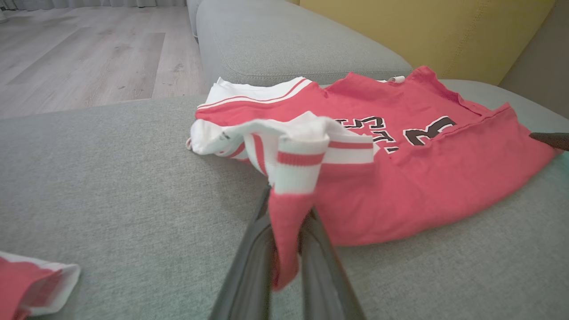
Query: distance from camera to the red cloth near x=399, y=178?
(A) 9.6 in
(B) 14.7 in
(C) 6.2 in
Result: (C)
Query: How far would I have to move to get from the yellow cushion near x=422, y=30 to the red cloth near x=399, y=178 in a straight line?
(A) 40.6 in
(B) 27.5 in
Result: (B)
Query: What's nearer the camera in this picture, the surface at x=72, y=200 or the yellow cushion near x=422, y=30?
(A) the surface at x=72, y=200
(B) the yellow cushion near x=422, y=30
Result: (A)
Query: What's the depth to the surface at x=129, y=88?
(A) 88.5 in
(B) 40.9 in
(C) 27.8 in
(D) 60.2 in
Result: (B)
Query: closer one? the surface at x=349, y=108 / the surface at x=433, y=90
(A) the surface at x=349, y=108
(B) the surface at x=433, y=90
Result: (A)
Query: 7 in: is the surface at x=347, y=218 farther than that from the camera?
(A) No
(B) Yes
Result: (A)
